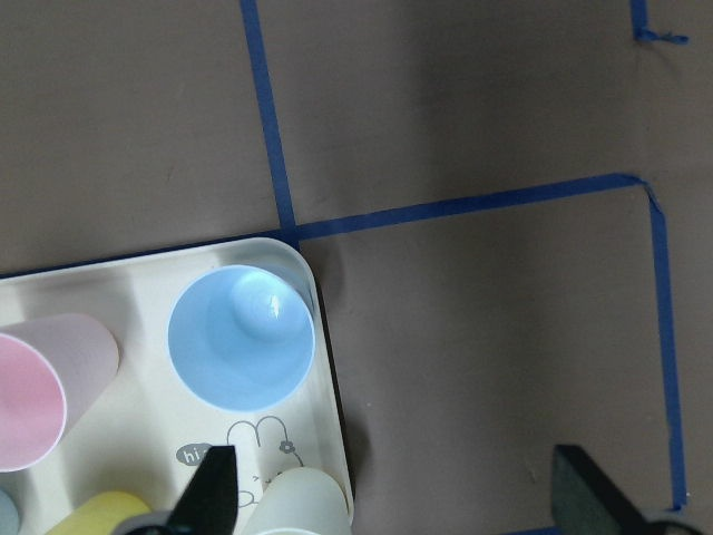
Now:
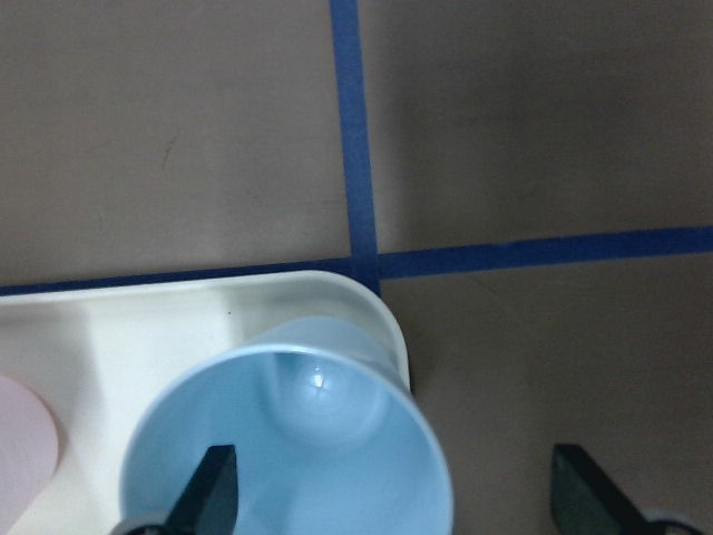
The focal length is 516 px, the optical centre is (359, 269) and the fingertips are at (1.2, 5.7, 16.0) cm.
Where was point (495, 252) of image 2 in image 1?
[363, 219]
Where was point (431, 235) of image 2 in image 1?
[326, 212]
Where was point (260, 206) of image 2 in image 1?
[224, 203]
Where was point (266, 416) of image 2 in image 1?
[239, 325]
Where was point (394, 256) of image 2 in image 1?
[306, 226]
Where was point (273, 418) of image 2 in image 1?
[243, 326]
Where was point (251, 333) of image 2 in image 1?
[226, 277]
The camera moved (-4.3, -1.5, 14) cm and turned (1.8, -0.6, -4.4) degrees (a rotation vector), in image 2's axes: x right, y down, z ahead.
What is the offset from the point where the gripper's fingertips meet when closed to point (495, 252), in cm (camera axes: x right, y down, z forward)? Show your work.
Same point in image 1: (363, 219)
Lens distortion: small
Corrected for the turn = (363, 219) rotated by (-1.8, 0.6, 4.4) degrees = (372, 236)
Shift in x = 372 − 495 = -123 px
Pixels from centre = 372 − 359 = 13 px
Depth = (focal length × move right − pixels from centre × move ahead) ÷ shift = (516 × (-4.3) − 13 × 14) ÷ (-123) = (-2218.8 − 182) ÷ (-123) = -2400.8 ÷ (-123) = 19.5 cm
Right of the camera = (x − centre x) × depth ÷ focal length = (495 − 359) × 19.5 ÷ 516 = 5.1 cm
Down from the camera = (y − centre y) × depth ÷ focal length = (252 − 269) × 19.5 ÷ 516 = -0.6 cm
Offset = (right, down, depth) − fingertips = (5.1, -0.6, 19.5) − (1.2, 5.7, 16.0) = (3.9, -6.3, 3.5) cm
Would the fingertips close on that exact spot? no
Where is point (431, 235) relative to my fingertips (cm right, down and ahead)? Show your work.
Same point in image 1: (326, 212)
Lens distortion: small
Corrected for the turn = (326, 212) rotated by (-1.8, 0.6, 4.4) degrees = (335, 226)
Shift in x = 335 − 431 = -96 px
Pixels from centre = 335 − 359 = -24 px
Depth = (focal length × move right − pixels from centre × move ahead) ÷ shift = (516 × (-4.3) − (-24) × 14) ÷ (-96) = (-2218.8 − (-336)) ÷ (-96) = -1882.8 ÷ (-96) = 19.6 cm
Right of the camera = (x − centre x) × depth ÷ focal length = (431 − 359) × 19.6 ÷ 516 = 2.7 cm
Down from the camera = (y − centre y) × depth ÷ focal length = (235 − 269) × 19.6 ÷ 516 = -1.3 cm
Offset = (right, down, depth) − fingertips = (2.7, -1.3, 19.6) − (1.2, 5.7, 16.0) = (1.5, -7.0, 3.6) cm
Would the fingertips close on that exact spot? no
